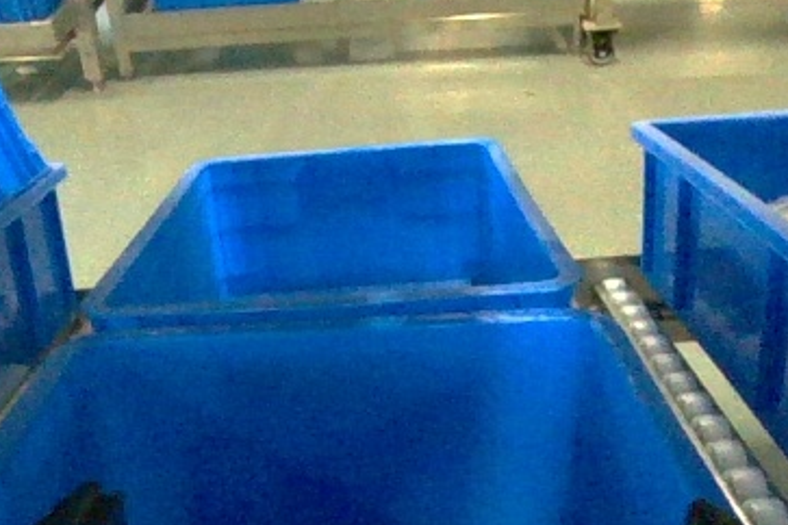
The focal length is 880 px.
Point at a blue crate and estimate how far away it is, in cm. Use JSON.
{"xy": [404, 228], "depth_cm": 95.0}
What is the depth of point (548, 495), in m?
0.541
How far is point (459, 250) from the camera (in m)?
0.950
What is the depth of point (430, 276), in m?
0.958
